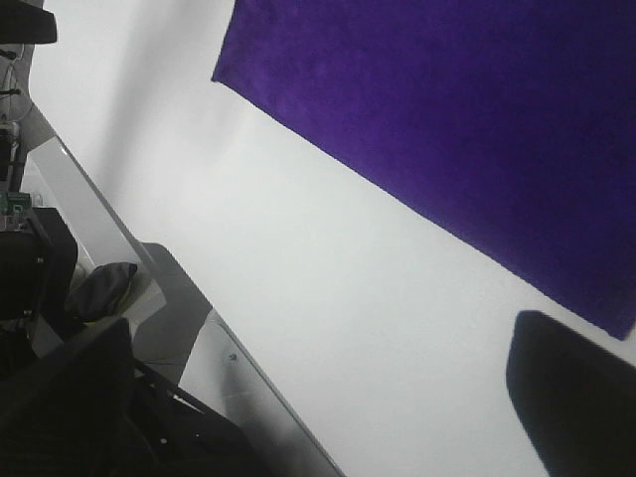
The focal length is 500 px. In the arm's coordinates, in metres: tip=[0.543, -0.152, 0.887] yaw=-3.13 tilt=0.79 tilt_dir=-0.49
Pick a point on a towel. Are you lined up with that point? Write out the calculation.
Towel: pixel (447, 118)
Going straight down, the gripper lands at: (528, 284)
Error right in the image ≈ -0.044 m
Error up in the image ≈ 0.086 m
Image right, in the arm's axes = (cos(yaw), sin(yaw)) = (cos(-3.13), sin(-3.13)) = (-1.000, -0.012)
Image up, in the arm's axes = (-sin(yaw), cos(yaw)) = (0.012, -1.000)
Move = error right × image right + error up × image up = -0.044 × (-1.000, -0.012) + 0.086 × (0.012, -1.000) = (0.045, -0.085) m
New position = tip + move = (0.543, -0.152) + (0.045, -0.085) = (0.588, -0.237) m
Length of the move = √(0.045² + (-0.085)²) = 0.096 m
Lined up (within 0.02 m)? 0.096 ≥ 0.02, so no
